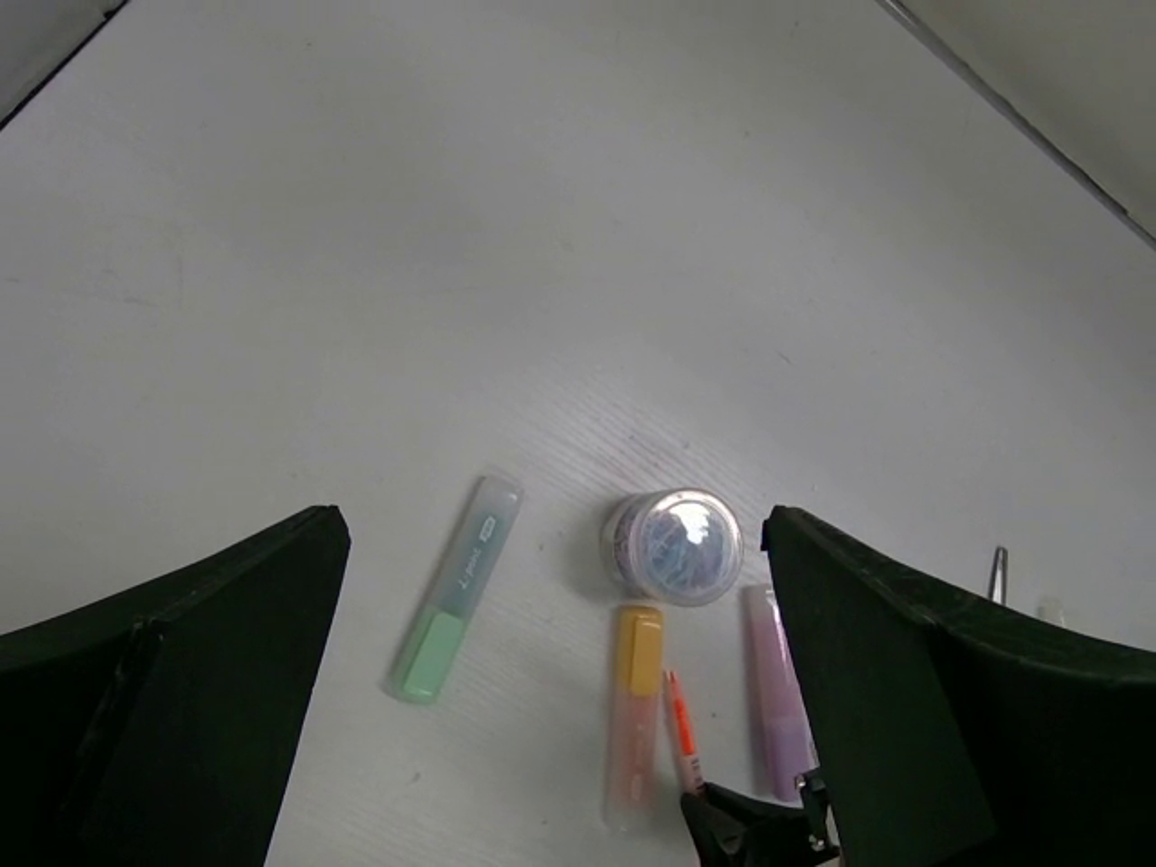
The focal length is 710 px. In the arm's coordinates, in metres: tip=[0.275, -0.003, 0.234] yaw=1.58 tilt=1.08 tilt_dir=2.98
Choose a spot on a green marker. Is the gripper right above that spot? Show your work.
Green marker: pixel (443, 618)
Spot straight below the gripper: (442, 545)
Gap right in the picture ~ 0.000 m
Gap up in the picture ~ -0.036 m
Picture right, in the arm's axes = (cos(yaw), sin(yaw)) = (cos(1.58), sin(1.58)) = (-0.009, 1.000)
Picture up, in the arm's axes = (-sin(yaw), cos(yaw)) = (-1.000, -0.009)
Move = gap right * picture right + gap up * picture up = 0.000 * (-0.009, 1.000) + (-0.036) * (-1.000, -0.009) = (0.036, 0.000) m
New position = tip + move = (0.275, -0.003) + (0.036, 0.000) = (0.311, -0.003) m
Length of the move = sqrt(0.036**2 + 0.000**2) = 0.036 m
Lined up (within 0.02 m)? 0.036 >= 0.02, so no
